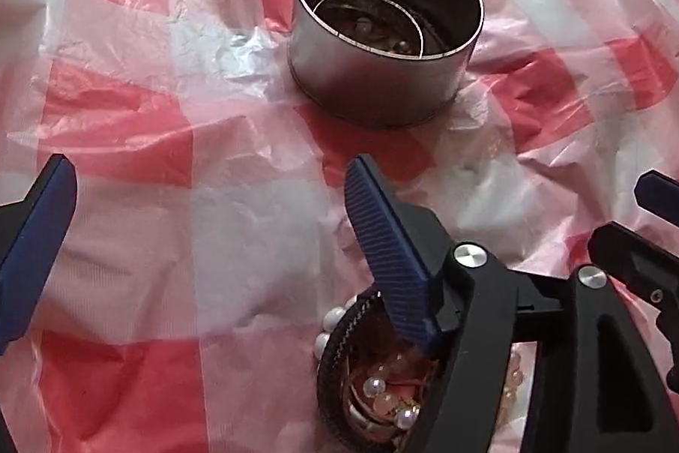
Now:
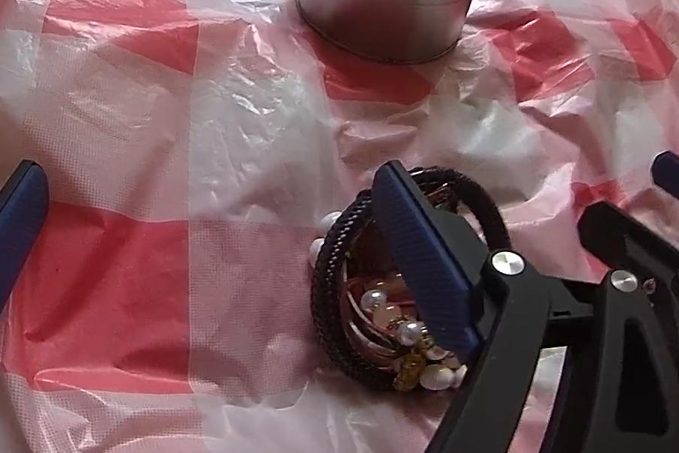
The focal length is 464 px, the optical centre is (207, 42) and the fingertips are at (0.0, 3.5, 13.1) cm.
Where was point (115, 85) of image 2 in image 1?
[115, 216]
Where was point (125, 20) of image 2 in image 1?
[117, 137]
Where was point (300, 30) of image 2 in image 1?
[296, 103]
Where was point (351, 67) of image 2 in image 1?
[347, 142]
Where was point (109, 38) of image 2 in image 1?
[104, 161]
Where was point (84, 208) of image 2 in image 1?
[102, 345]
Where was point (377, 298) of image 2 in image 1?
[377, 386]
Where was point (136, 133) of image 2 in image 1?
[141, 262]
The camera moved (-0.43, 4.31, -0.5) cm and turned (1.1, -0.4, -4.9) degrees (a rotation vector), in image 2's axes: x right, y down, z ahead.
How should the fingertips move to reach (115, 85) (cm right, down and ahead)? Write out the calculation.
In image 1: (115, 216)
Lens distortion: small
Without the rotation = (115, 216) rotated by (-1.1, 0.4, 4.9) degrees = (103, 218)
Shift in y = 218 - 85 = 133 px
Pixels from centre = 218 - 42 = 176 px
Depth = (focal length * move down - pixels from centre * move ahead) / shift = (464 * 4.31 - 176 * (-0.5)) / 133 = (1999.84 - (-88)) / 133 = 2087.84 / 133 = 15.7 cm
Right of the camera = (x - centre x) * depth / focal length = (115 - 207) * 15.7 / 464 = -3.1 cm
Down from the camera = (y - centre y) * depth / focal length = (85 - 42) * 15.7 / 464 = 1.5 cm
Offset = (right, down, depth) - fingertips = (-3.1, 1.5, 15.7) - (0.0, 3.5, 13.1) = (-3.1, -2.0, 2.6) cm
Between the fingers? no
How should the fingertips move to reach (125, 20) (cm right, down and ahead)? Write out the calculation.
In image 1: (117, 137)
Lens distortion: small
Without the rotation = (117, 137) rotated by (-1.1, 0.4, 4.9) degrees = (112, 138)
Shift in y = 138 - 20 = 118 px
Pixels from centre = 138 - 42 = 96 px
Depth = (focal length * move down - pixels from centre * move ahead) / shift = (464 * 4.31 - 96 * (-0.5)) / 118 = (1999.84 - (-48)) / 118 = 2047.84 / 118 = 17.4 cm
Right of the camera = (x - centre x) * depth / focal length = (125 - 207) * 17.4 / 464 = -3.1 cm
Down from the camera = (y - centre y) * depth / focal length = (20 - 42) * 17.4 / 464 = -0.8 cm
Offset = (right, down, depth) - fingertips = (-3.1, -0.8, 17.4) - (0.0, 3.5, 13.1) = (-3.1, -4.3, 4.3) cm
Between the fingers? no
